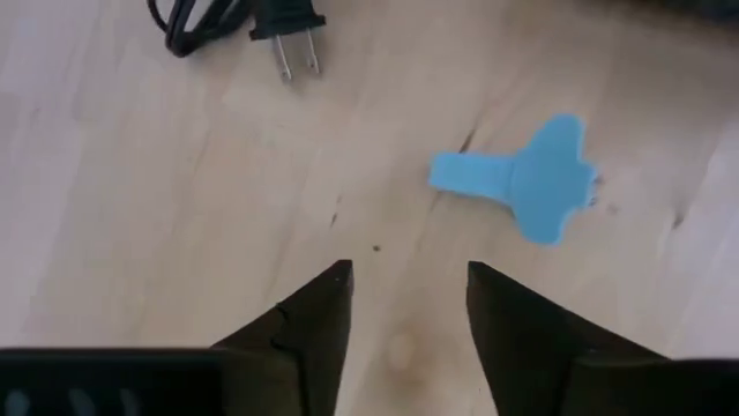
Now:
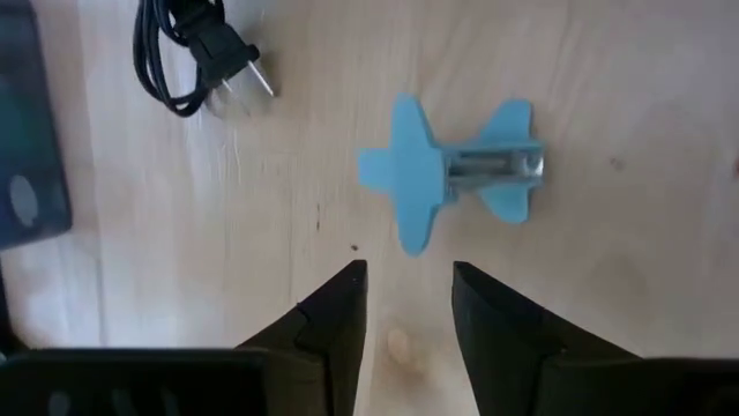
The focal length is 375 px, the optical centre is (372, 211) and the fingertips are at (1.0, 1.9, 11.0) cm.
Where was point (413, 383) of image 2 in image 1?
[412, 388]
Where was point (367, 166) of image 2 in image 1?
[452, 171]
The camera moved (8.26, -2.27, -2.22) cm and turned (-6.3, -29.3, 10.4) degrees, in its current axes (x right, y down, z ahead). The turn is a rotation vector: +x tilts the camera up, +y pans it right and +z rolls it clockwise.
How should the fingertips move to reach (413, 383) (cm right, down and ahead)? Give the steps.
Same point in image 1: (412, 388)
Lens distortion: small
With the camera's turn undone = (412, 388) rotated by (6.3, 29.3, -10.4) degrees = (667, 343)
Disparity in x = 667 - 413 = 254 px
Pixels from centre = 667 - 372 = 295 px
Depth = (focal length * move right - pixels from centre * move ahead) / disparity = (375 * 8.26 - 295 * (-2.22)) / 254 = (3097.5 - (-654.9)) / 254 = 3752.4 / 254 = 14.8 cm
Right of the camera = (x - centre x) * depth / focal length = (413 - 372) * 14.8 / 375 = 1.6 cm
Down from the camera = (y - centre y) * depth / focal length = (383 - 211) * 14.8 / 375 = 6.8 cm
Offset = (right, down, depth) - fingertips = (1.6, 6.8, 14.8) - (1.0, 1.9, 11.0) = (0.6, 4.9, 3.8) cm
Would closing now pinch that exact spot? no
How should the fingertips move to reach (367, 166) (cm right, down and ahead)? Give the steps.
Same point in image 1: (452, 171)
Lens distortion: small
With the camera's turn undone = (452, 171) rotated by (6.3, 29.3, -10.4) degrees = (689, 69)
Disparity in x = 689 - 367 = 322 px
Pixels from centre = 689 - 372 = 317 px
Depth = (focal length * move right - pixels from centre * move ahead) / disparity = (375 * 8.26 - 317 * (-2.22)) / 322 = (3097.5 - (-703.74)) / 322 = 3801.24 / 322 = 11.8 cm
Right of the camera = (x - centre x) * depth / focal length = (367 - 372) * 11.8 / 375 = -0.2 cm
Down from the camera = (y - centre y) * depth / focal length = (166 - 211) * 11.8 / 375 = -1.4 cm
Offset = (right, down, depth) - fingertips = (-0.2, -1.4, 11.8) - (1.0, 1.9, 11.0) = (-1.2, -3.3, 0.8) cm
Would closing now pinch that exact spot? no
